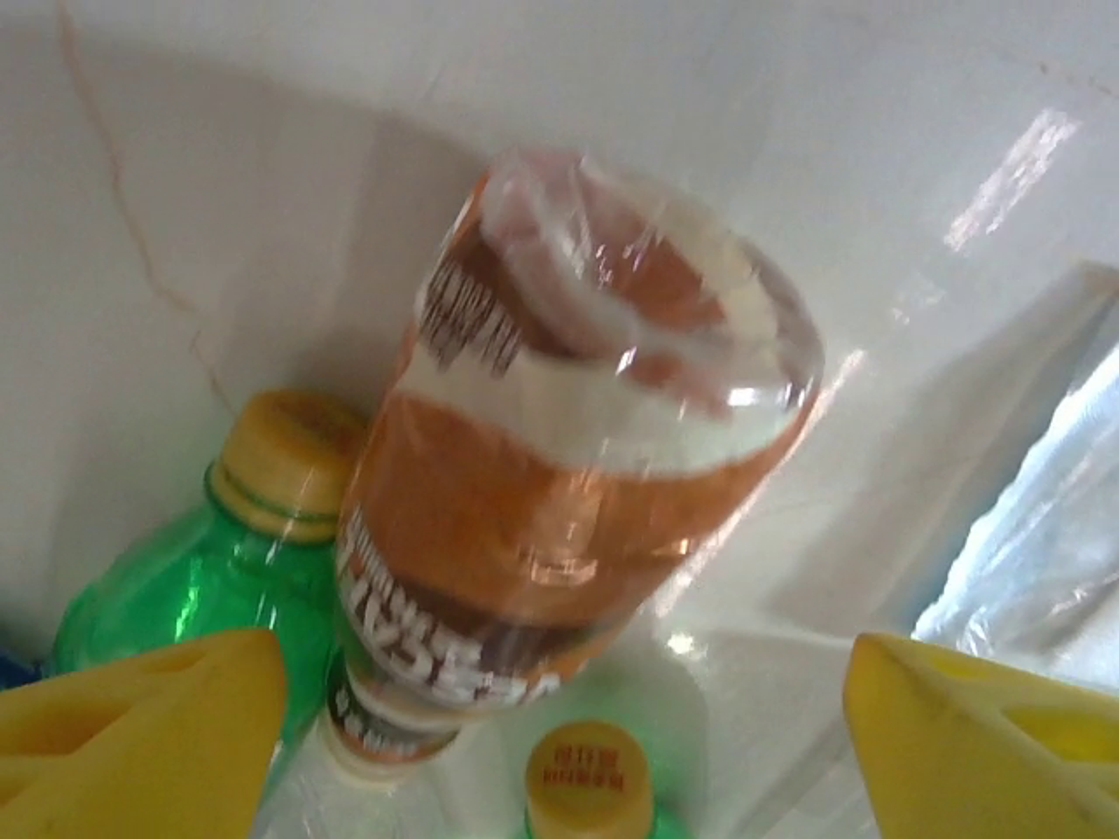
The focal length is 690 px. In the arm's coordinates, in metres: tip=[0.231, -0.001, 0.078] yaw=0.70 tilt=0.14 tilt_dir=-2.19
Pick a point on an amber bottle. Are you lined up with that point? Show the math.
Amber bottle: at (560, 507)
Where the gripper would land: (570, 635)
Offset right in the image ≈ -0.001 m
Offset up in the image ≈ 0.025 m
Image right, in the arm's axes = (cos(yaw), sin(yaw)) = (cos(0.70), sin(0.70)) = (0.765, 0.644)
Image up, in the arm's axes = (-sin(yaw), cos(yaw)) = (-0.644, 0.765)
Move = offset right * image right + offset up * image up = -0.001 * (0.765, 0.644) + 0.025 * (-0.644, 0.765) = (-0.017, 0.018) m
Goal = tip + move = (0.231, -0.001) + (-0.017, 0.018) = (0.214, 0.017) m
Length of the move = sqrt((-0.017)^2 + 0.018^2) = 0.025 m
Lined up (within 0.02 m)? 0.025 >= 0.02, so no
